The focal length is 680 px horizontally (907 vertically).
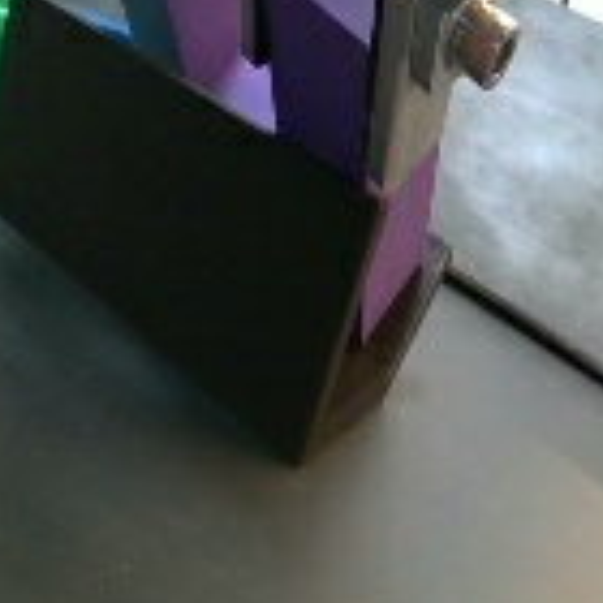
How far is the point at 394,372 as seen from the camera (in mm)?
206

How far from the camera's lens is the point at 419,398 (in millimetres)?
223

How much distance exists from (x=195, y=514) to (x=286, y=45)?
0.240 feet

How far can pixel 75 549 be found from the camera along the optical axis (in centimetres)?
10.7

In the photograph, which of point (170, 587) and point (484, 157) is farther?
point (484, 157)

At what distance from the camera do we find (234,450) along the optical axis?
0.149 metres

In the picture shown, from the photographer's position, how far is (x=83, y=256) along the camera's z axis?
0.588ft

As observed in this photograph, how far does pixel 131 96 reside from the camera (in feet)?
0.552

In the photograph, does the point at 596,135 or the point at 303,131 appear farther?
the point at 596,135

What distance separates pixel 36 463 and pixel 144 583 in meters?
0.027

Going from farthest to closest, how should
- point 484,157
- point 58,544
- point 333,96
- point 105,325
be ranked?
1. point 484,157
2. point 105,325
3. point 333,96
4. point 58,544

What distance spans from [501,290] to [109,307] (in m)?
0.243

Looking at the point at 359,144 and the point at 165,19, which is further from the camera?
the point at 165,19

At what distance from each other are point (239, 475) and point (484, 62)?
7.9 cm

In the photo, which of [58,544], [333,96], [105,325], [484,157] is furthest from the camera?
[484,157]

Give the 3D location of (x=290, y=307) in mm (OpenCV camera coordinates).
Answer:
(-2, 1, 153)

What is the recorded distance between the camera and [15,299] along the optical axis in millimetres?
159

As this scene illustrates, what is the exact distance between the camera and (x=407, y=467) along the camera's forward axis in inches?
7.06

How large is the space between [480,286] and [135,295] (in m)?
0.237

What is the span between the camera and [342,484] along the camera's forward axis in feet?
0.520

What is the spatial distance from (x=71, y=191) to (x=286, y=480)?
3.29 inches

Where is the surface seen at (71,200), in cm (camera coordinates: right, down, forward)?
(-6.2, -2.1, 18.0)

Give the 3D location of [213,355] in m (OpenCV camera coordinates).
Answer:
(-0.021, 0.009, 0.163)
